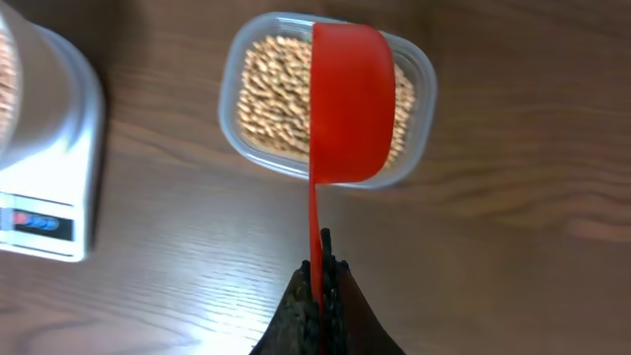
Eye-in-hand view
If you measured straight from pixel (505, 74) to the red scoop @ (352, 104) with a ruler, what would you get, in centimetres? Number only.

27.9

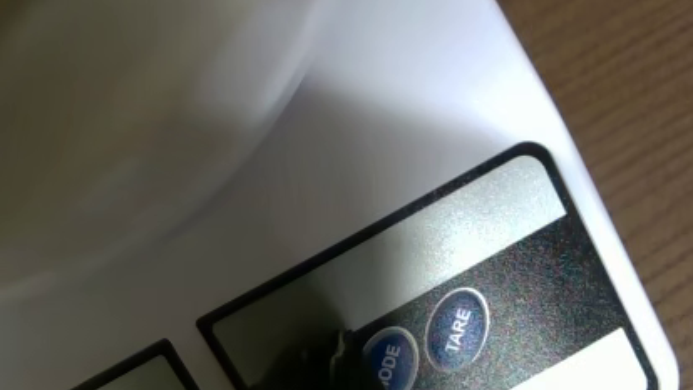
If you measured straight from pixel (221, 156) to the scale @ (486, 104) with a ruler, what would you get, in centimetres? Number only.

4.7

